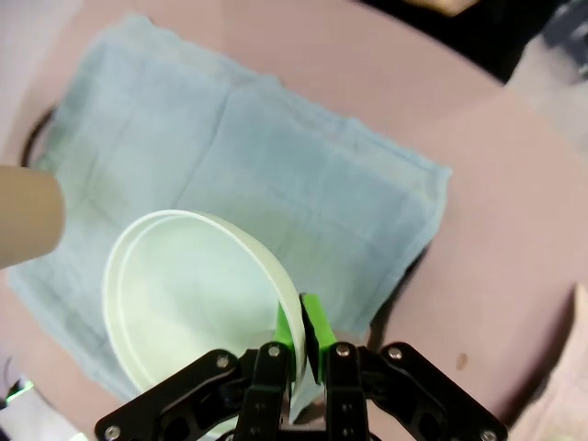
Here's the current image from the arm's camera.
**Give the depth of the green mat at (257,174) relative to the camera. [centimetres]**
27.4 cm.

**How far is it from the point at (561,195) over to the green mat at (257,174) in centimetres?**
28.9 cm.

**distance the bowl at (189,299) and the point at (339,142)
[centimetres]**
16.5 cm.

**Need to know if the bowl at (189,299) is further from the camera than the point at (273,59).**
Nope.

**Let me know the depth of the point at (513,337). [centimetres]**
25.2 cm.

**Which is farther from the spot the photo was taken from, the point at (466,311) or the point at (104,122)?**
The point at (104,122).

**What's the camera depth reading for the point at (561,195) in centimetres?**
24.9 cm.

